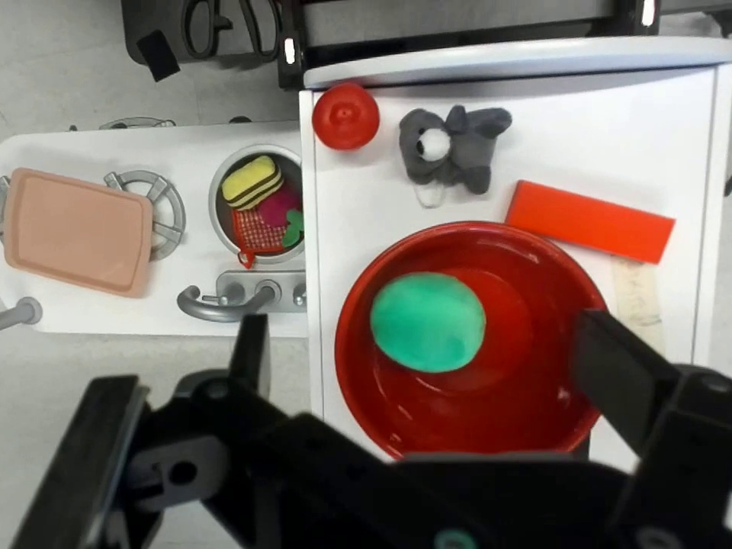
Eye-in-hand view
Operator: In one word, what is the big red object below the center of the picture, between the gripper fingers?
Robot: Bowl
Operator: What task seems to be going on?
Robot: Handling a large red bowl
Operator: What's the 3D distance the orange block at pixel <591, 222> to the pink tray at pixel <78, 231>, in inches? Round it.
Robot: 27 in
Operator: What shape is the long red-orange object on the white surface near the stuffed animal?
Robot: It is a long rectangular block.
